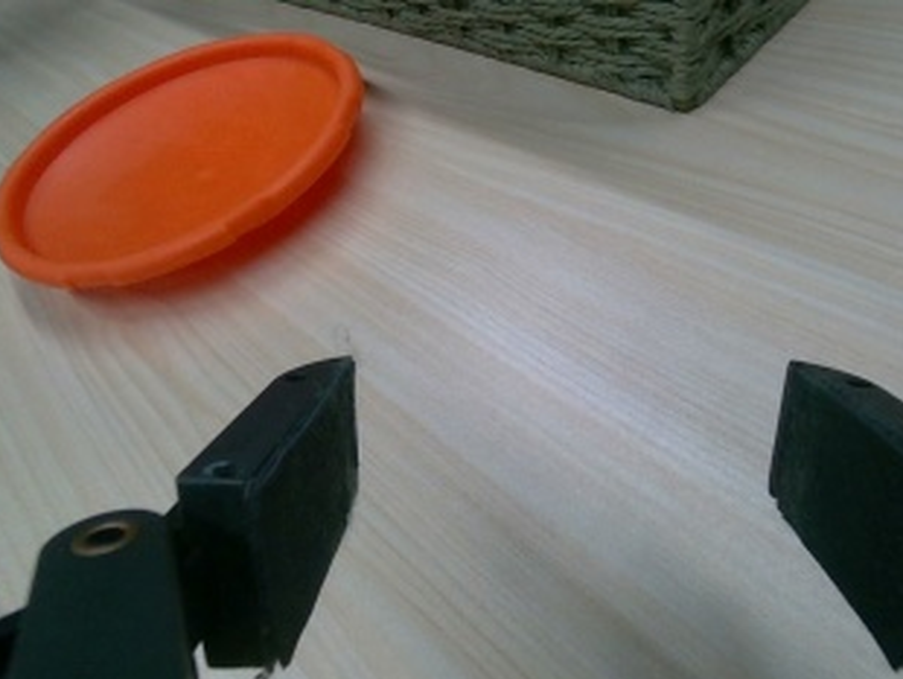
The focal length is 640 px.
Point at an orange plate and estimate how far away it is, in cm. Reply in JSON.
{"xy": [184, 152], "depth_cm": 27.0}
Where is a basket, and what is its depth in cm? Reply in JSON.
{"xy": [584, 36], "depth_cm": 22.8}
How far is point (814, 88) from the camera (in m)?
0.215
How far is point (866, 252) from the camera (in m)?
0.171
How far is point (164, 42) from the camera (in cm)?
36.3
